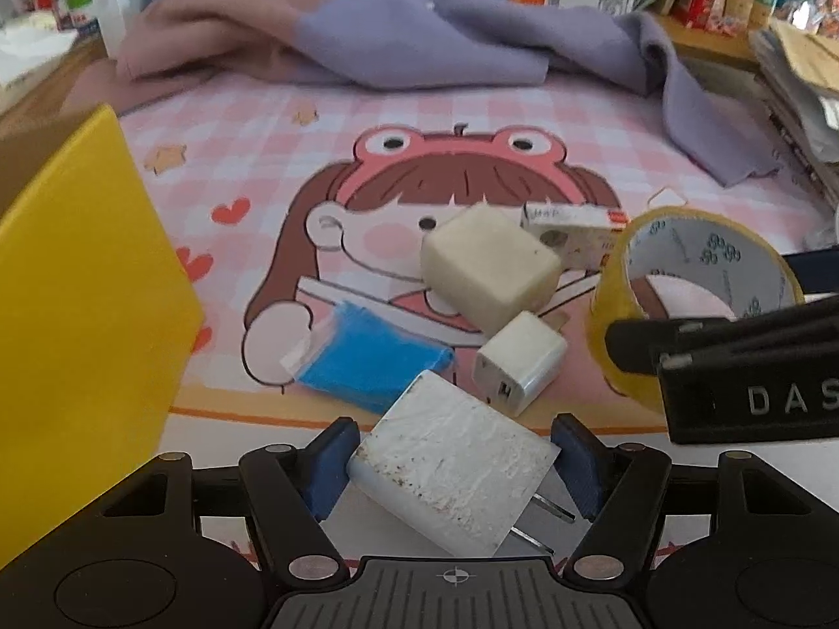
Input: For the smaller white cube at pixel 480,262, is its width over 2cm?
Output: Yes.
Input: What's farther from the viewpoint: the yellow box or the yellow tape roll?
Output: The yellow tape roll.
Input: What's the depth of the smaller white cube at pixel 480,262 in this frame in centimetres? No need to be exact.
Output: About 21cm.
